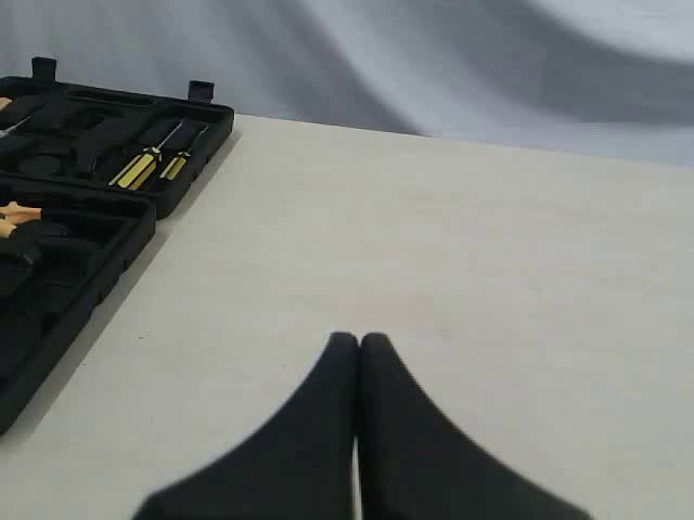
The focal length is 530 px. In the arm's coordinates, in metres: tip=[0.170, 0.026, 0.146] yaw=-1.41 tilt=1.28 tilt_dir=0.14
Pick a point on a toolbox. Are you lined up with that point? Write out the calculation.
Toolbox: at (118, 255)
Going straight down, the gripper lands: below the picture
Error right in the picture ≈ -0.150 m
Error up in the picture ≈ 0.222 m
Picture right, in the arm's axes = (cos(yaw), sin(yaw)) = (cos(-1.41), sin(-1.41)) = (0.160, -0.987)
Picture up, in the arm's axes = (-sin(yaw), cos(yaw)) = (0.987, 0.160)
Move = error right × picture right + error up × picture up = -0.150 × (0.160, -0.987) + 0.222 × (0.987, 0.160) = (0.195, 0.184) m
Target = tip + move = (0.170, 0.026) + (0.195, 0.184) = (0.365, 0.210) m
Length of the move = √(0.195² + 0.184²) = 0.268 m
Lined up (within 0.02 m)? 0.268 ≥ 0.02, so no
